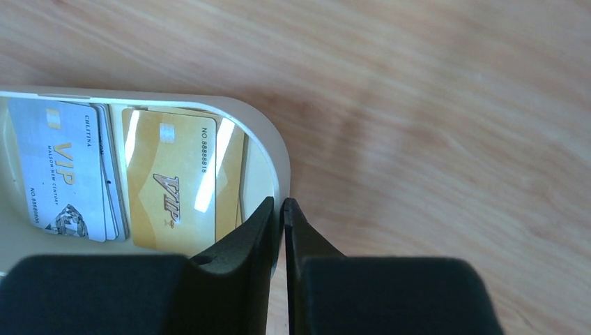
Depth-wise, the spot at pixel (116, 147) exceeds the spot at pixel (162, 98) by 3 centimetres.
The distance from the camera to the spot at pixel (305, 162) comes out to 16 centimetres.
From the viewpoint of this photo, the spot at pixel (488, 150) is 15 centimetres away.
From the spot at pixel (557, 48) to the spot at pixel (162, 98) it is 18 centimetres.
